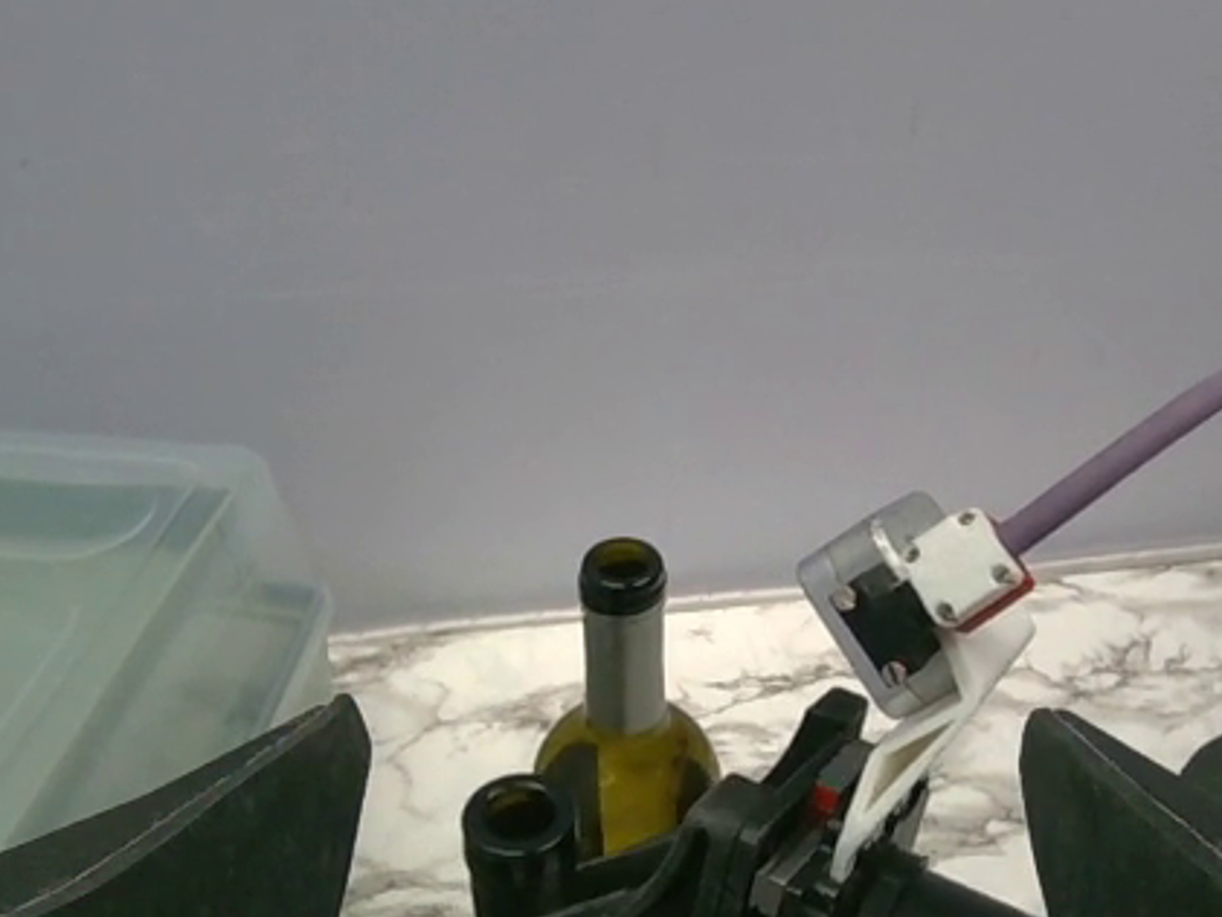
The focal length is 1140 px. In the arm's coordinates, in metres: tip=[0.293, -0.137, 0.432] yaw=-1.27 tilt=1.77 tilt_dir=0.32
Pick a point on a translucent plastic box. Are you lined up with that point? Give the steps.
Translucent plastic box: at (53, 622)
Where the gripper would land if it went straight down: below the picture
Error right in the picture ≈ -0.254 m
Error up in the picture ≈ 0.237 m
Picture right, in the arm's axes = (cos(yaw), sin(yaw)) = (cos(-1.27), sin(-1.27)) = (0.296, -0.955)
Picture up, in the arm's axes = (-sin(yaw), cos(yaw)) = (0.955, 0.296)
Move = error right * picture right + error up * picture up = -0.254 * (0.296, -0.955) + 0.237 * (0.955, 0.296) = (0.151, 0.313) m
Target = tip + move = (0.293, -0.137) + (0.151, 0.313) = (0.444, 0.176) m
Length of the move = sqrt(0.151^2 + 0.313^2) = 0.348 m
Lined up (within 0.02 m)? 0.348 >= 0.02, so no
